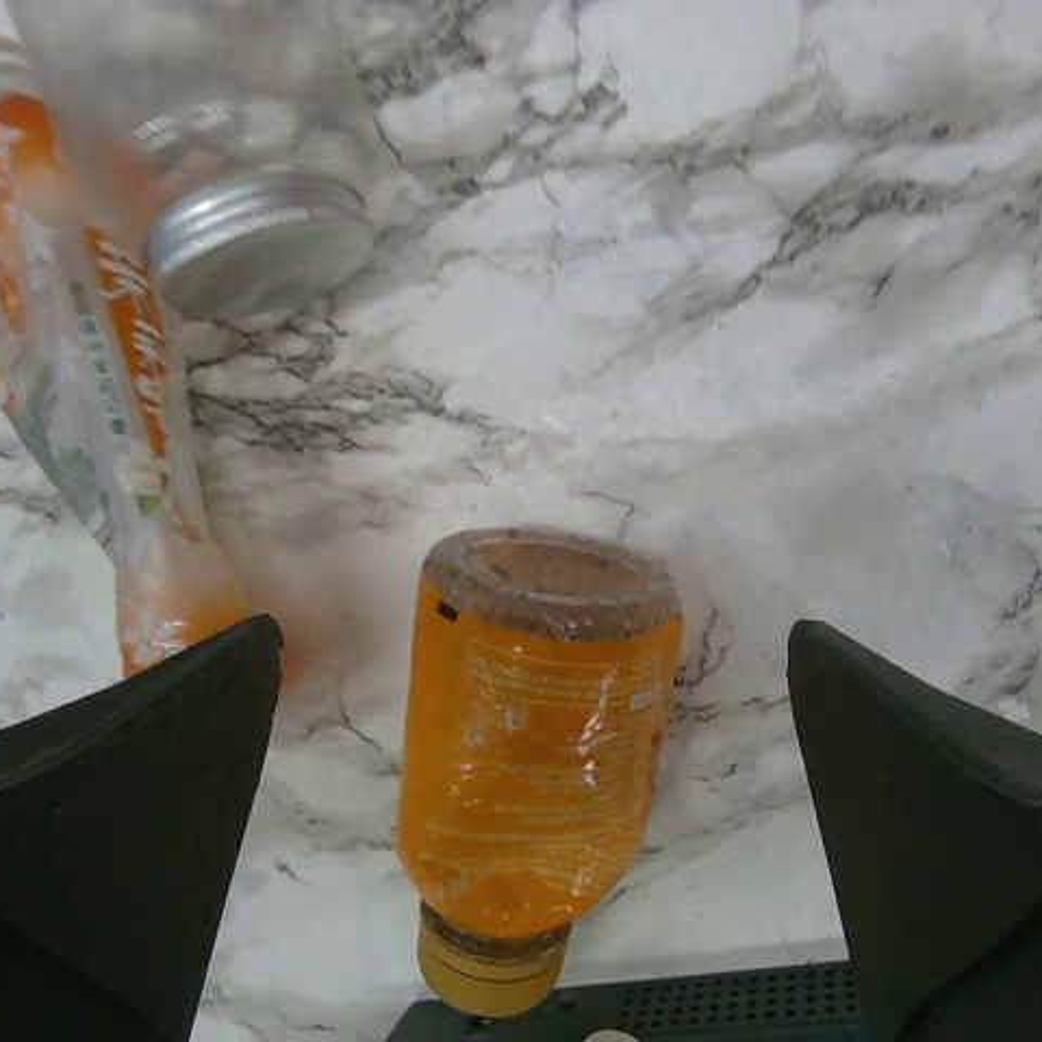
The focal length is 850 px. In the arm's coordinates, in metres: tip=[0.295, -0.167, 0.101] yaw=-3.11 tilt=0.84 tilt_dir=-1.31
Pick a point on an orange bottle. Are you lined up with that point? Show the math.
Orange bottle: at (548, 634)
Spot straight below the gripper: (572, 615)
Gap right in the picture ≈ -0.004 m
Gap up in the picture ≈ -0.004 m
Picture right, in the arm's axes = (cos(yaw), sin(yaw)) = (cos(-3.11), sin(-3.11)) = (-1.000, -0.032)
Picture up, in the arm's axes = (-sin(yaw), cos(yaw)) = (0.032, -1.000)
Move = gap right · picture right + gap up · picture up = -0.004 · (-1.000, -0.032) + (-0.004) · (0.032, -1.000) = (0.004, 0.004) m
New position = tip + move = (0.295, -0.167) + (0.004, 0.004) = (0.299, -0.163) m
Length of the move = √(0.004² + 0.004²) = 0.006 m
Lined up (within 0.02 m)? 0.006 < 0.02, so yes
